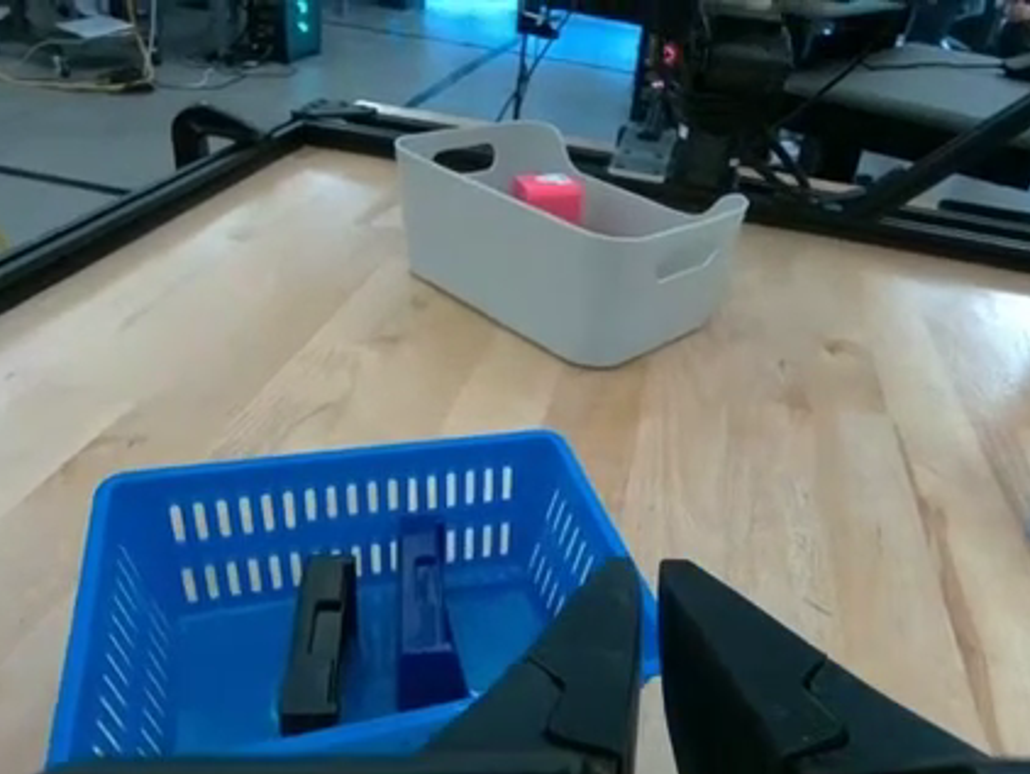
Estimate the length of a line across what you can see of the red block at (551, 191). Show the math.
Real size ≈ 4.4 cm
Edge pixels: (518, 177), (581, 204)
Apparent size = √((581 - 518)² + (204 - 177)²) = 69 px
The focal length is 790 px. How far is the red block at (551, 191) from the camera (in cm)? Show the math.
Distance from the camera = focal length · real size / apparent size = 790 · 4.4 / 69 = 50.4 cm
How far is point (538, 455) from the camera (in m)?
0.29
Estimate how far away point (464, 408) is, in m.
0.41
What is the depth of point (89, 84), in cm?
358.2
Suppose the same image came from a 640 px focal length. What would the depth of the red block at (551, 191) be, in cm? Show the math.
Distance from the camera = focal length · real size / apparent size = 640 · 4.4 / 69 = 40.8 cm
